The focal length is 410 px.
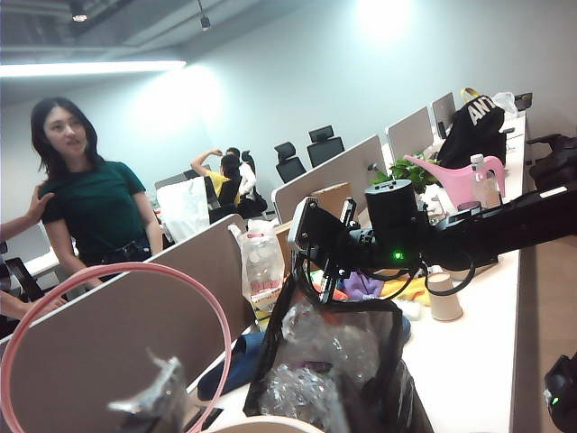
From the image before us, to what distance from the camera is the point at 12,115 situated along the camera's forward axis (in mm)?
4656

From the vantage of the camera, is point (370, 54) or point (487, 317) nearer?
point (487, 317)

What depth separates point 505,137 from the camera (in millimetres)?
1991

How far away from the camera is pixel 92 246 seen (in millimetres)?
1669

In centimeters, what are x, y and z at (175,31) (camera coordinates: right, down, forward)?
(-142.7, -220.5, 486.1)

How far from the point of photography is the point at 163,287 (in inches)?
37.52

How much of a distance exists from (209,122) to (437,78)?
3054 millimetres

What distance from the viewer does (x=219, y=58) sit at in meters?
5.297

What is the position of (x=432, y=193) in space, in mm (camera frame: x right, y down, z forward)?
(545, -97, 1640)

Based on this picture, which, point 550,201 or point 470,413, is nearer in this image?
point 550,201

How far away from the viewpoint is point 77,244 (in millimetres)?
1687

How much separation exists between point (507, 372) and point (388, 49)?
4.153 meters

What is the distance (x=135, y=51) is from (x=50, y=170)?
422.5cm

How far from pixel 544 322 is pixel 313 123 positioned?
11.634 ft

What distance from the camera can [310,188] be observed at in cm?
157.5

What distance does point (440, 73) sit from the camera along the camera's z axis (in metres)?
4.142

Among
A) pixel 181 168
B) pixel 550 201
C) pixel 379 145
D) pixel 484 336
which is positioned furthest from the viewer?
pixel 181 168

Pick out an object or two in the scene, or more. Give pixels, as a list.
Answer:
- ring lid (118, 338)
